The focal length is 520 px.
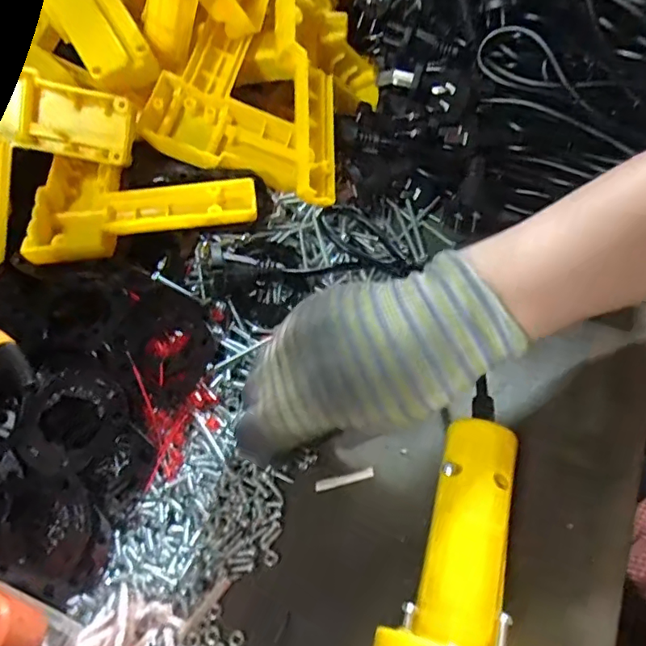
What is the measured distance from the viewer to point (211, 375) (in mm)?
313

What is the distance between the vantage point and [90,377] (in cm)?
29.1

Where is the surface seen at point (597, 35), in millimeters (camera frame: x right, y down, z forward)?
(197, -206, 376)

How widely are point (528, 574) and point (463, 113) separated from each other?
0.29 metres

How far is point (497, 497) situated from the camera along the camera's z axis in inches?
9.02

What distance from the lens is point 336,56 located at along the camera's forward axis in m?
0.41

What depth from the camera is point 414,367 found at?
22.9 cm

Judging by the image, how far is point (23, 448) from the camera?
0.900 ft

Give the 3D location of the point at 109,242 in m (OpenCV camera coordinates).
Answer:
(-0.136, -0.051, 0.333)

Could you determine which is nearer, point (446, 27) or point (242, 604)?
point (242, 604)

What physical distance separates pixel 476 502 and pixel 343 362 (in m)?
0.08

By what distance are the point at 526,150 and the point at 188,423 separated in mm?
301

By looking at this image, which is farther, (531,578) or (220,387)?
(220,387)

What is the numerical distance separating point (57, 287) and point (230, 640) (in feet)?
0.74

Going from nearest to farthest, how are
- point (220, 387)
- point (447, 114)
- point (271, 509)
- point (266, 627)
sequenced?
point (266, 627), point (271, 509), point (220, 387), point (447, 114)

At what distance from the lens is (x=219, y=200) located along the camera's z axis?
1.143ft

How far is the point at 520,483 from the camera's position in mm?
282

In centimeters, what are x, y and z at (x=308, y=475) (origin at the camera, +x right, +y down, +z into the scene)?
(-0.8, 8.5, 29.3)

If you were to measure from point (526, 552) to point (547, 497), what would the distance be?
0.105ft

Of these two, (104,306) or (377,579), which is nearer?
(377,579)

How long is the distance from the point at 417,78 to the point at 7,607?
0.39m

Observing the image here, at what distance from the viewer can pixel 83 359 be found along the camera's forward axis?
29.9cm

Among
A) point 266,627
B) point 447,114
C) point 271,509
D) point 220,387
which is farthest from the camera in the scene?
point 447,114
